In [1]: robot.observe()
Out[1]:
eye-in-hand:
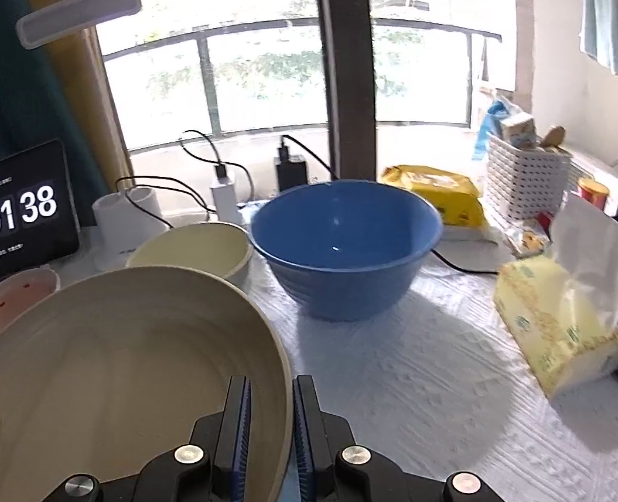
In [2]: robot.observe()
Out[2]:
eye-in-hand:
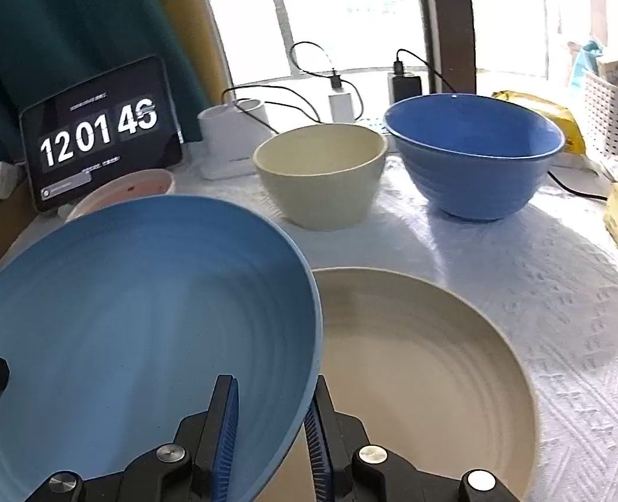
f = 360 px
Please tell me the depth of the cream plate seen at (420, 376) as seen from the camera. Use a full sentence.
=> The distance between the camera and the cream plate seen at (420, 376) comes out to 19.0 cm.
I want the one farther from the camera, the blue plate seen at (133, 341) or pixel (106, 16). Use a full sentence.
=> Out of the blue plate seen at (133, 341) and pixel (106, 16), the one further from the camera is pixel (106, 16).
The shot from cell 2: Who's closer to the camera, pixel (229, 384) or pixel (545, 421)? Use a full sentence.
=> When pixel (229, 384) and pixel (545, 421) are compared by distance to the camera, the closer is pixel (229, 384).
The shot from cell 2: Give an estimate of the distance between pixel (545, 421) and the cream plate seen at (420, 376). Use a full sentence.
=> Pixel (545, 421) and the cream plate seen at (420, 376) sit about 8.4 cm from each other.
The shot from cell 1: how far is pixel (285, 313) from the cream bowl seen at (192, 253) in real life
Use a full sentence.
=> In the real scene, the cream bowl seen at (192, 253) and pixel (285, 313) are separated by 11.6 cm, point to point.
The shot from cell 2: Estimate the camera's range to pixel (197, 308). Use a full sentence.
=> Pixel (197, 308) is at a depth of 15.4 cm.
